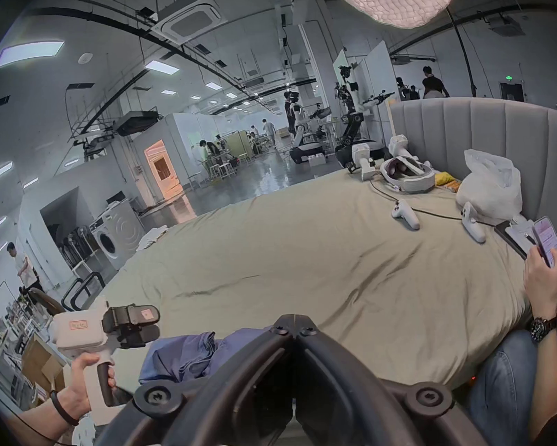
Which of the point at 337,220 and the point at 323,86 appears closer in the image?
the point at 337,220

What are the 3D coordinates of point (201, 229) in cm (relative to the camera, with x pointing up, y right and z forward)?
(-3.4, -43.3, 105.4)

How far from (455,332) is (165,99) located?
28.793 ft

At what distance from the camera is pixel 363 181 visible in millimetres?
900

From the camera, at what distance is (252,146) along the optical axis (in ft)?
22.33

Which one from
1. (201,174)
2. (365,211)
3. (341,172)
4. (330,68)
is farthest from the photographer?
(201,174)

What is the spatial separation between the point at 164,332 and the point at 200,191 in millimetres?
5638

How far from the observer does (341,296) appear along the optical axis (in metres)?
0.38

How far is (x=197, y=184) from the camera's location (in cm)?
664.1

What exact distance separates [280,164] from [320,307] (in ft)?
15.45

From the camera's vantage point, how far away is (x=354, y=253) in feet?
1.59

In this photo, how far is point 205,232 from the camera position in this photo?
983 millimetres

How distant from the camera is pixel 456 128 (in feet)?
1.61

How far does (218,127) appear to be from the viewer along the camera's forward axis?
6.75m

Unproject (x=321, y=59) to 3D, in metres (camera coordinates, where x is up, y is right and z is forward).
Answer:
(4.864, 1.142, 4.443)

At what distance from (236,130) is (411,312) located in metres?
7.74

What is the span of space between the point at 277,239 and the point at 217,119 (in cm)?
771.1

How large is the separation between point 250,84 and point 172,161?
13.731ft

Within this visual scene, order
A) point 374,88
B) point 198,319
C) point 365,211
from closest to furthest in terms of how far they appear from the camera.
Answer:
point 198,319, point 365,211, point 374,88

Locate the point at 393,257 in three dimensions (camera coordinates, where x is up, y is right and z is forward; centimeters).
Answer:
(-8.3, 27.9, 41.9)

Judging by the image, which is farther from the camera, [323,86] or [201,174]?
[201,174]

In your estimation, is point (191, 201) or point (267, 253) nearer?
point (267, 253)

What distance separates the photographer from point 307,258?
53.9cm
